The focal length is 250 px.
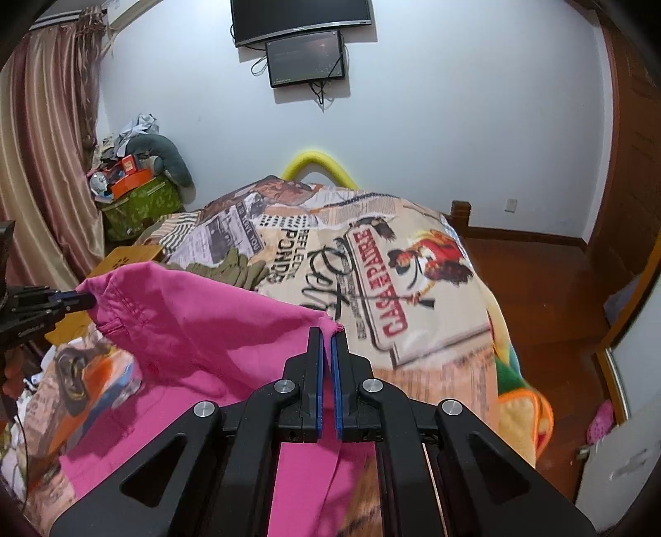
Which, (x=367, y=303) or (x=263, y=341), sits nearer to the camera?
(x=263, y=341)

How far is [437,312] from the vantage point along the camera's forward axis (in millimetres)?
344

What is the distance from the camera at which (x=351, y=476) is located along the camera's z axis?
19.8 centimetres

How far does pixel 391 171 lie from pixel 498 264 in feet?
2.77

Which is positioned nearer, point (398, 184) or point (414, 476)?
point (414, 476)

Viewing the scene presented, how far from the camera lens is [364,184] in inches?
55.45

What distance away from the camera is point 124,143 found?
45.46 inches

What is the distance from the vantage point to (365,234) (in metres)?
0.52

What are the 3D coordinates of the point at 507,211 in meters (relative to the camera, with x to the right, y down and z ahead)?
(1.205, -0.408, 1.315)

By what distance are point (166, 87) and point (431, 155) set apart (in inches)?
68.59

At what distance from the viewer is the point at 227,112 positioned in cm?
122.5

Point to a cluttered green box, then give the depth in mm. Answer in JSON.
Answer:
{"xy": [140, 206], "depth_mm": 1227}

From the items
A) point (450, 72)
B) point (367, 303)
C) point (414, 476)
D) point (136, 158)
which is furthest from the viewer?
point (136, 158)

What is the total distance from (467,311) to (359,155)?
121.3 cm

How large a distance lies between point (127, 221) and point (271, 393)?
1.76m

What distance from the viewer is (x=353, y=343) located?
34.5 cm

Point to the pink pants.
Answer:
(198,326)

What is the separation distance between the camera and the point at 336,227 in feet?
1.89

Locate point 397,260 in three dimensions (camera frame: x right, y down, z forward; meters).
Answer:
(0.131, -0.025, 0.440)
